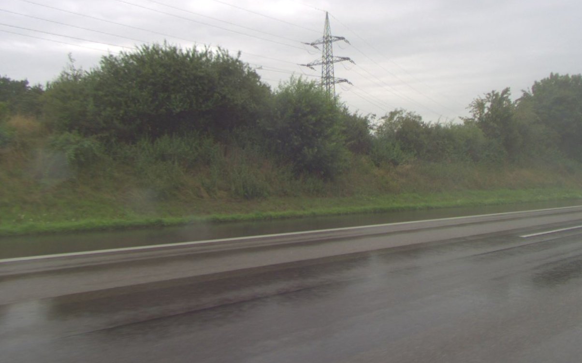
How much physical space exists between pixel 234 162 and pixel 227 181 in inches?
61.8

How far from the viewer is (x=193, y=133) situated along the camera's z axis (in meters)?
21.8

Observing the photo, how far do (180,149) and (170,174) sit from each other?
1.84m

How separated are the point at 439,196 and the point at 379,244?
18061 millimetres

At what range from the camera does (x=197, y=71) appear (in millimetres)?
21251

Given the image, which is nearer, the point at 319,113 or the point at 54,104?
the point at 54,104

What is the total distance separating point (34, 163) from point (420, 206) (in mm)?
15941

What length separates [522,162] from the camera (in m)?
41.5

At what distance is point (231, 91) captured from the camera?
2214 cm

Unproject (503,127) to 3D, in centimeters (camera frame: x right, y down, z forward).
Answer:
(1812, -448, 4103)

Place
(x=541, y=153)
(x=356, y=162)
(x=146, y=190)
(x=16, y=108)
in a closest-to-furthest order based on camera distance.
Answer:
(x=146, y=190) → (x=16, y=108) → (x=356, y=162) → (x=541, y=153)

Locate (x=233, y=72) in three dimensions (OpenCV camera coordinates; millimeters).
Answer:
(-2766, -5022, 22851)

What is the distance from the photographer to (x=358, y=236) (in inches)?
441

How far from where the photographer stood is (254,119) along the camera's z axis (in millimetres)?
24816

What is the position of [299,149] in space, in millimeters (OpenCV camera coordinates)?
(419, -1540, 24153)

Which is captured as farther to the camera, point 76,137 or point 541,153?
point 541,153

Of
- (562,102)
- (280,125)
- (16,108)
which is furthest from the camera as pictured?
(562,102)

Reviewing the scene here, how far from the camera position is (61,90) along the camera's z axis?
1936 centimetres

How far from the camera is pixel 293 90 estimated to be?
83.9ft

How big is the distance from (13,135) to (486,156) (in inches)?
1271

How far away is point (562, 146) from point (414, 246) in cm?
5339

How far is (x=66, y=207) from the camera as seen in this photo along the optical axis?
14940 millimetres
